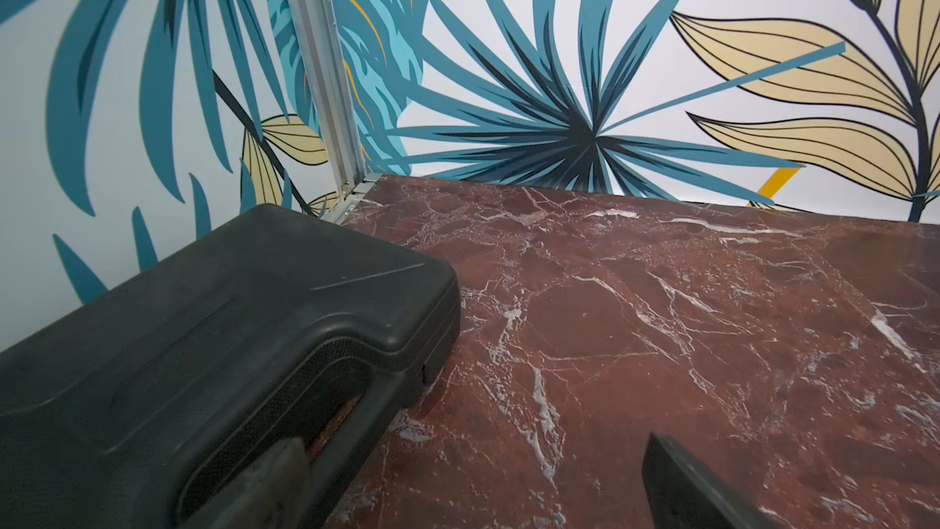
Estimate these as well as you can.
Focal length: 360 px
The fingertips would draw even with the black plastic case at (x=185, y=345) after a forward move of 80 mm.
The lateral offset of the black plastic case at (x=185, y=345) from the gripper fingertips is 147 mm to the left.
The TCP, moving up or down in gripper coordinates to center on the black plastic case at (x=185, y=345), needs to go 36 mm down.
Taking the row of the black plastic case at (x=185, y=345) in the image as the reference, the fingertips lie below it.
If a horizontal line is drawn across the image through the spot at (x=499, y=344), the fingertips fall below it.
